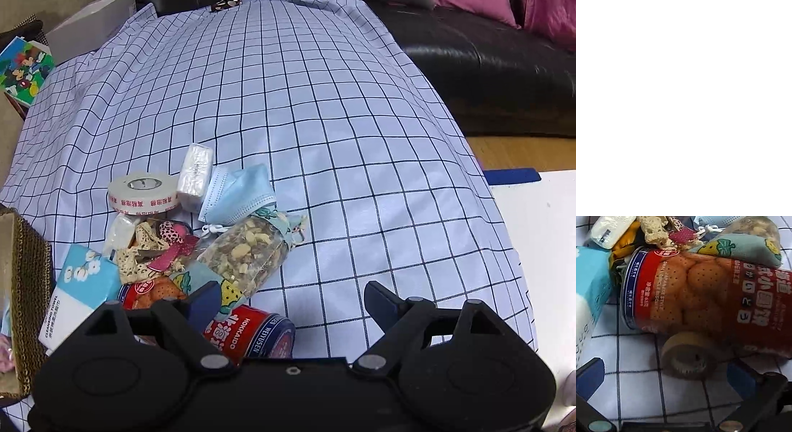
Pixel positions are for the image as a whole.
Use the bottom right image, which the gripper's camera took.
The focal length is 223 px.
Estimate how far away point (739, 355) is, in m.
0.176
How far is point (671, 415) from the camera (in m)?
0.150
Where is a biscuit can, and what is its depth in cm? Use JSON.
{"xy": [721, 306], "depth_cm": 14.2}
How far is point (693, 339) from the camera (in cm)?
15.2
